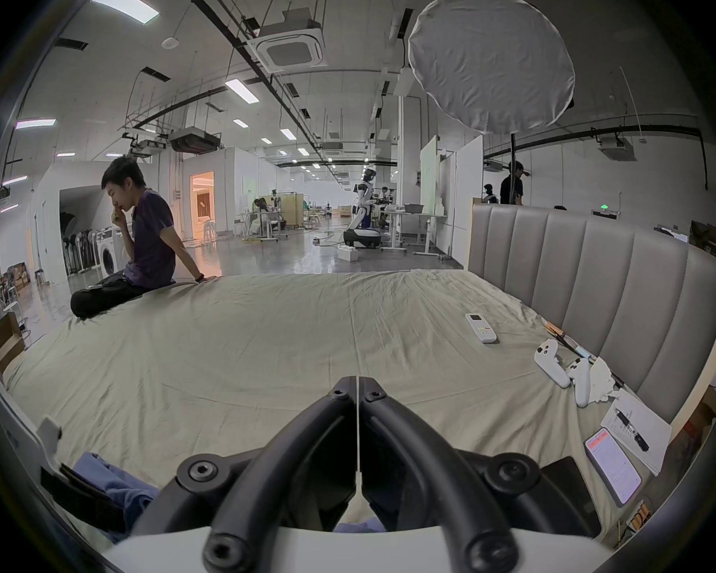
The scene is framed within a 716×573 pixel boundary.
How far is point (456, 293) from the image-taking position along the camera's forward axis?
2.579 feet

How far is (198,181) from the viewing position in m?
5.215

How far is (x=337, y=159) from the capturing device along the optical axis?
6002 millimetres

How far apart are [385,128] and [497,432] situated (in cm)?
716.5

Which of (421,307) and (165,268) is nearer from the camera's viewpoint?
(421,307)

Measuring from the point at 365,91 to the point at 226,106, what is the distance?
3.804m

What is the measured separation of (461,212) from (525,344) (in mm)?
2989

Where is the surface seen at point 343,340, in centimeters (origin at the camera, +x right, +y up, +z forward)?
(-3.3, -12.8, 51.7)

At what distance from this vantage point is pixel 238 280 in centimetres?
91.8

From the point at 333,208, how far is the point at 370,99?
133.73 inches

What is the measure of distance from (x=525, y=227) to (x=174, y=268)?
61.31 inches

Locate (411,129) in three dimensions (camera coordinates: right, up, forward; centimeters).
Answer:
(135.1, 392.8, 461.8)

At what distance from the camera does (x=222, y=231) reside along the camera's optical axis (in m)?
5.716

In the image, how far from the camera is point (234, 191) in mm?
5439

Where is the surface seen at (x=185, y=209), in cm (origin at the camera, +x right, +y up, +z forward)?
(-532.2, 236.2, 529.3)

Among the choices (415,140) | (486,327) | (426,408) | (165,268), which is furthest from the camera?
(415,140)

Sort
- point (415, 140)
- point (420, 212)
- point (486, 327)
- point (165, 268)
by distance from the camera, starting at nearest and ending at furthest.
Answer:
point (486, 327) → point (165, 268) → point (420, 212) → point (415, 140)

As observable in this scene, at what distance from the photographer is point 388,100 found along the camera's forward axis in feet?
15.422

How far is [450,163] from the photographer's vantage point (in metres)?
3.154

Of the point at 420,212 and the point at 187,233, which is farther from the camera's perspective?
the point at 187,233

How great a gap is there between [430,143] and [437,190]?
39.46 inches

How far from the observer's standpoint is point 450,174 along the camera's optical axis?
3.224m

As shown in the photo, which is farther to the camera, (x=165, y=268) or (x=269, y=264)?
(x=269, y=264)
